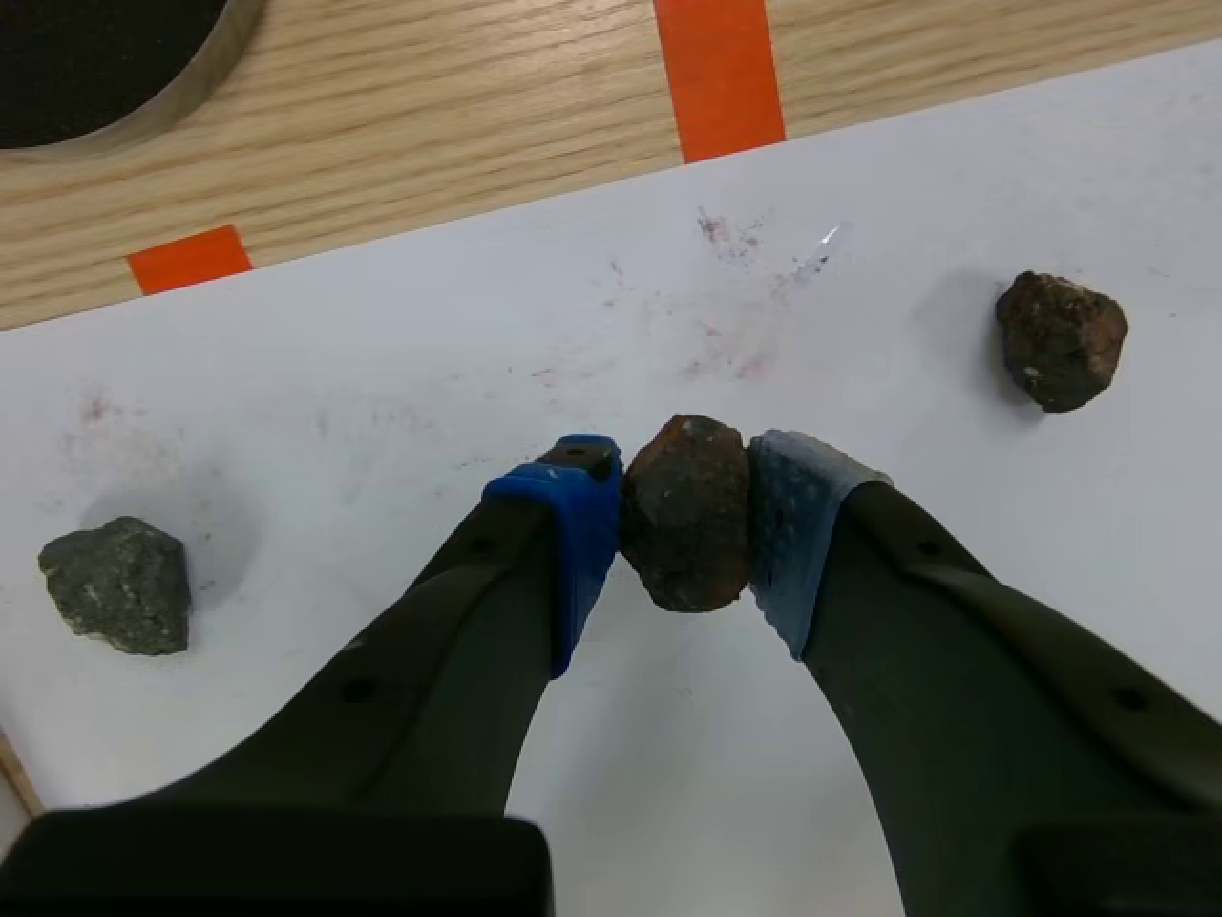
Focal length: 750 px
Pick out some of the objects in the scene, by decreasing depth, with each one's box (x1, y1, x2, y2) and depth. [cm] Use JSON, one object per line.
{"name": "white paper sheet", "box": [0, 44, 1222, 917], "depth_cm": 14.5}
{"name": "gray rock", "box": [38, 518, 191, 655], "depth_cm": 13.0}

